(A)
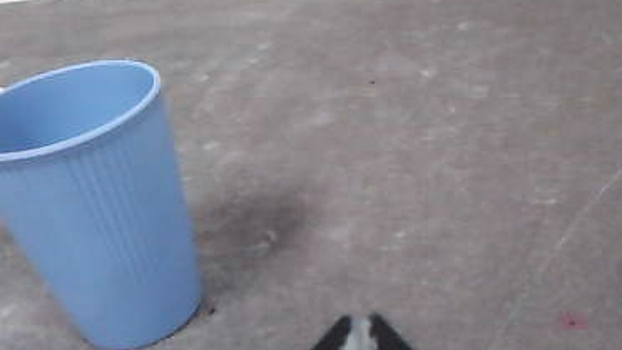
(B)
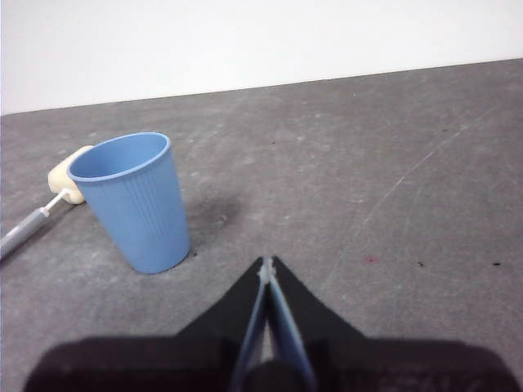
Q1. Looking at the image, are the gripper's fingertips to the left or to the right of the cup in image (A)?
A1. right

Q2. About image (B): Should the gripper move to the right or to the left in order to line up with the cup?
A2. left

